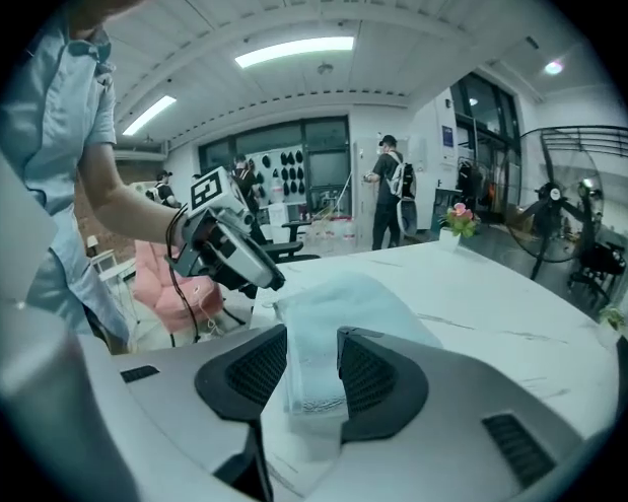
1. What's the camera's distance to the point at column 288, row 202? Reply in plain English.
Relative to the camera, the point at column 288, row 202 sits at a depth of 3317 mm.
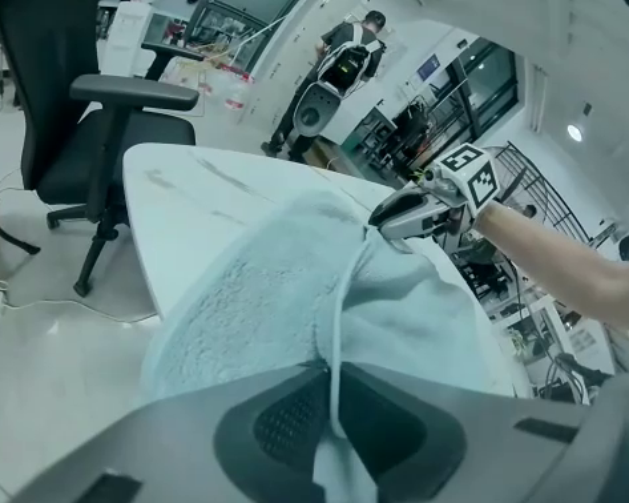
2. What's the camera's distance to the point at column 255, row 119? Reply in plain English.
Relative to the camera, the point at column 255, row 119 sits at a depth of 2088 mm.
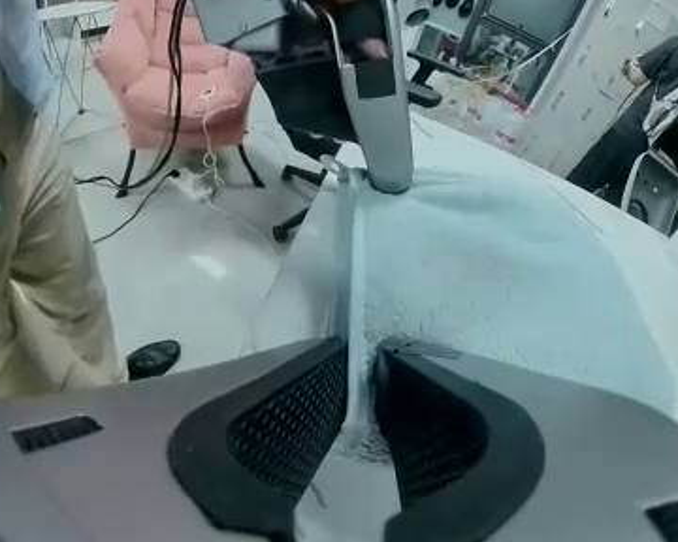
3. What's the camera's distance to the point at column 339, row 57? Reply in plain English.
Relative to the camera, the point at column 339, row 57 sits at a depth of 110 mm.
